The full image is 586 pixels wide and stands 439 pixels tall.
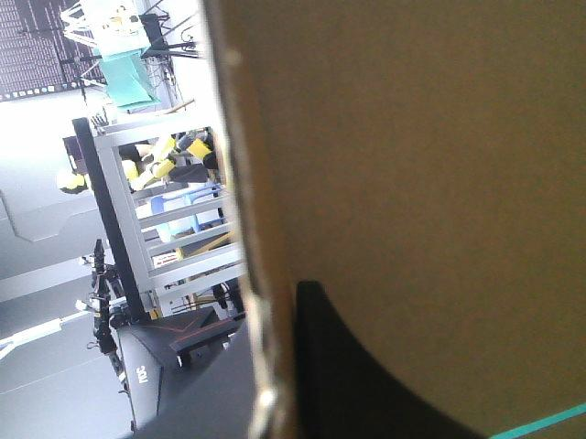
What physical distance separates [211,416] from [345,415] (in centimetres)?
1.8

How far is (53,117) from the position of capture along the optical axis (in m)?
4.489

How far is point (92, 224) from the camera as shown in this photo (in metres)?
4.729

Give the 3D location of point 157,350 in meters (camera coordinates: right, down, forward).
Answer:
(-0.422, 0.496, 1.466)

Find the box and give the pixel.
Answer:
[413, 146]

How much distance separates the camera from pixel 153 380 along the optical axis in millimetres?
1369

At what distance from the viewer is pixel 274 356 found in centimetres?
8.2

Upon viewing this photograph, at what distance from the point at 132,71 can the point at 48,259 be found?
2.378 m

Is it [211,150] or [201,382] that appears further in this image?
[211,150]

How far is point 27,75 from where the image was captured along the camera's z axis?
4356mm

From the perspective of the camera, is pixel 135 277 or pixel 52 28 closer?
pixel 135 277

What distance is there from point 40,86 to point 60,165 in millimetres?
773

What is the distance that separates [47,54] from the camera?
171.28 inches

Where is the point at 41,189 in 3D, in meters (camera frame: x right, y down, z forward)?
(-2.469, -0.071, 4.564)

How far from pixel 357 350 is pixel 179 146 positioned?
132.88 inches

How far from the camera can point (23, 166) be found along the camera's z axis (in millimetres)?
4483

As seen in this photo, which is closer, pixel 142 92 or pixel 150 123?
pixel 150 123

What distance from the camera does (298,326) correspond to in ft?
0.334
